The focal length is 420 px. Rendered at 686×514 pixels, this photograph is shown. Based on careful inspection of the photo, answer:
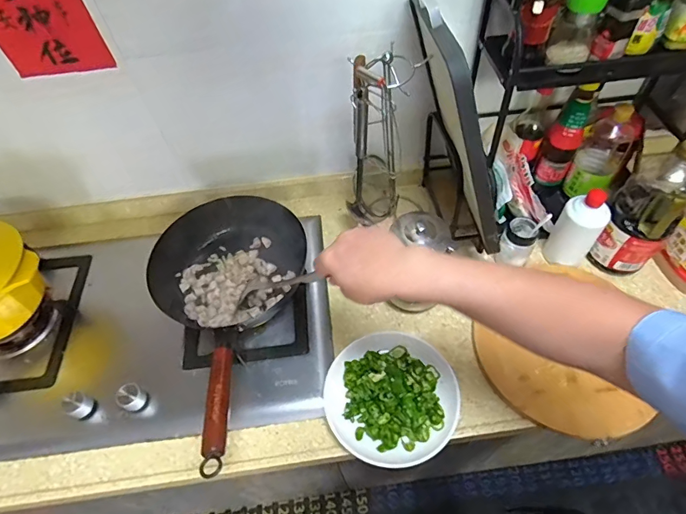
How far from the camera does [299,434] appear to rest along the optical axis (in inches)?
27.60

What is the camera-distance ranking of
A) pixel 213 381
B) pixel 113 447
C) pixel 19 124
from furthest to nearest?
pixel 19 124 > pixel 113 447 > pixel 213 381

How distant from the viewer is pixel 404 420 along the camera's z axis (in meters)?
0.672

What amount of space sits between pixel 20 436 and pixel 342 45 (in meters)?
0.869

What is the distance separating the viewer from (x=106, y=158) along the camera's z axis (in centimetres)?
89.7

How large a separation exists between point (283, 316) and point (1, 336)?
1.597ft

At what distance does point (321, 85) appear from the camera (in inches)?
32.70

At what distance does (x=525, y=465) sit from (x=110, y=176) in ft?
4.616

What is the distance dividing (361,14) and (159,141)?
0.470m

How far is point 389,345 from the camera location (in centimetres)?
76.3

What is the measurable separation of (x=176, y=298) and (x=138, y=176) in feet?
1.079

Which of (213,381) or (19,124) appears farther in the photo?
(19,124)

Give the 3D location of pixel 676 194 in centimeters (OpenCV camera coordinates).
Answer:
(53.2, -10.0, 65.5)

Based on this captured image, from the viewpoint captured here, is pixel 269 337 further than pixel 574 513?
No

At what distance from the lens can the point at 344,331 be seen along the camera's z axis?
0.803 metres

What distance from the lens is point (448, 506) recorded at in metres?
1.261

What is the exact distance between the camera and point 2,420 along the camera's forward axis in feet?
2.405

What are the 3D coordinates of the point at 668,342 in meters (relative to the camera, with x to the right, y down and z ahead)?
(0.259, 0.068, 0.329)

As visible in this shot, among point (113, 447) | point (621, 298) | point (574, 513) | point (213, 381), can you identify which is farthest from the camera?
point (574, 513)

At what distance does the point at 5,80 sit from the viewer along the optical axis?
2.530 ft

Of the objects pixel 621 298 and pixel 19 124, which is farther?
pixel 19 124

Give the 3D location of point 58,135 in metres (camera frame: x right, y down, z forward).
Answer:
(-0.568, -0.243, 0.856)

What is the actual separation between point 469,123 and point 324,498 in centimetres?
121.5
